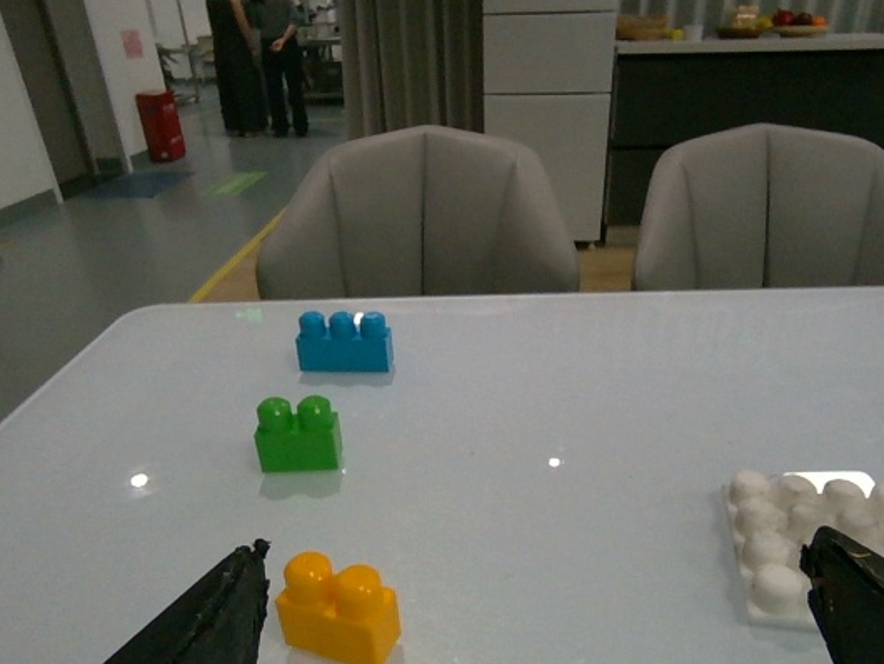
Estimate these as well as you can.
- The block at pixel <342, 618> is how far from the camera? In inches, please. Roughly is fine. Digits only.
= 15
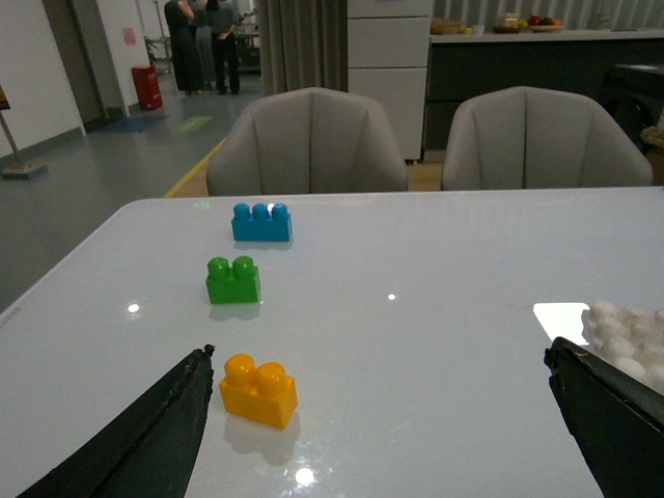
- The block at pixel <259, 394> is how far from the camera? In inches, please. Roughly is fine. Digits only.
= 14
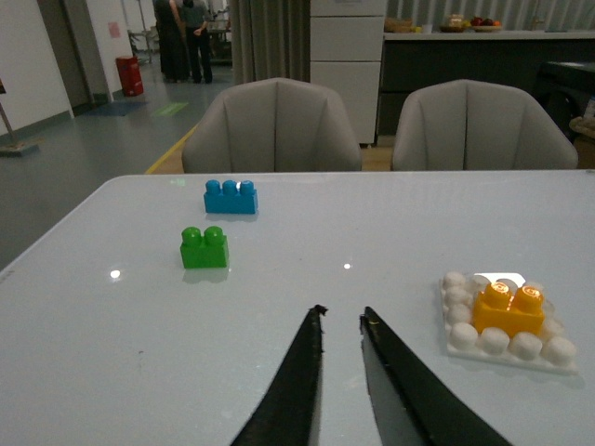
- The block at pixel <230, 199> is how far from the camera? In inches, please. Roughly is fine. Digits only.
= 27
